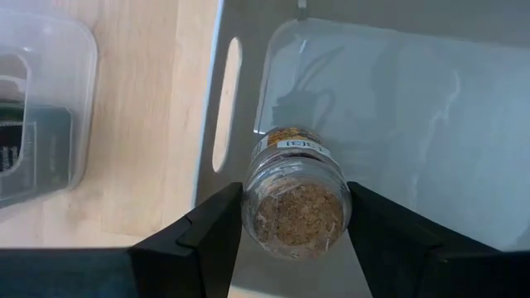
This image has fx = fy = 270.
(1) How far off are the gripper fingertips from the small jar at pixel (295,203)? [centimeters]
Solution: 2.5
